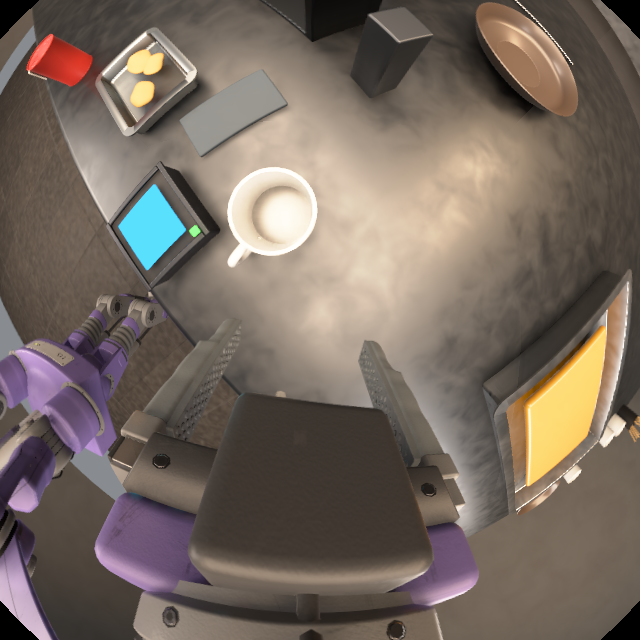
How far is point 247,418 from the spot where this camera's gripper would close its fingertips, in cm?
12.7

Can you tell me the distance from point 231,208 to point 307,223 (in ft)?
0.375

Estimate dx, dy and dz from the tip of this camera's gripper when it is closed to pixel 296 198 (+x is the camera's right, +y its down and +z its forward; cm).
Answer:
(-1.8, -17.1, 13.7)

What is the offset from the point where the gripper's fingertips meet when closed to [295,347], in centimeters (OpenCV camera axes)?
(-2.5, 2.8, 21.9)

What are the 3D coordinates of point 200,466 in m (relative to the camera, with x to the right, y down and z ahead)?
(-0.028, 0.034, 0.049)

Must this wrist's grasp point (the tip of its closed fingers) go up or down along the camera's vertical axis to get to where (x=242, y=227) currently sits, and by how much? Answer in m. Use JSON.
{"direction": "up", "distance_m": 0.117}

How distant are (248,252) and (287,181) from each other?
10.0cm

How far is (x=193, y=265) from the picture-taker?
335 mm

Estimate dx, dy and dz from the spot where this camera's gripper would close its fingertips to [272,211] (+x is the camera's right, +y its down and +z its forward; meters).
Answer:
(-0.050, -0.155, 0.142)

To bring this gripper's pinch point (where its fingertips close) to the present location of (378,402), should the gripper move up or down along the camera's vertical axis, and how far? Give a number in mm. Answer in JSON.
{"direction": "down", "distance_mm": 27}

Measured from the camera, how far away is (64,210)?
3.209 ft

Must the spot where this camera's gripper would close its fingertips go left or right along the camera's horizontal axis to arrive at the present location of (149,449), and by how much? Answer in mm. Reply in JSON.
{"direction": "left", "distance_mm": 30}

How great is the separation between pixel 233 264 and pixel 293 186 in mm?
123

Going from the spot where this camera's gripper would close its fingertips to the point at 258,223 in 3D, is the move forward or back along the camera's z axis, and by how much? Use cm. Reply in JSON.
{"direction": "forward", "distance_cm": 14.7}

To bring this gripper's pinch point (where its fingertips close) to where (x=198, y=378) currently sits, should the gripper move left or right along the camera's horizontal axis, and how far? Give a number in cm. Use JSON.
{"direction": "left", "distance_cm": 3.8}

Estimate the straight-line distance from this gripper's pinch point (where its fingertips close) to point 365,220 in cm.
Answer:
22.6

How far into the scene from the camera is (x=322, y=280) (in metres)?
0.351

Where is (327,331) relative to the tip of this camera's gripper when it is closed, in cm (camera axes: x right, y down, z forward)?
(2.3, 0.3, 21.1)

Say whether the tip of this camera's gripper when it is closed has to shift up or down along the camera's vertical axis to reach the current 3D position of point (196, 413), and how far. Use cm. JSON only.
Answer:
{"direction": "down", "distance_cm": 2.3}

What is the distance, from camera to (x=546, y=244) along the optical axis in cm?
33.3
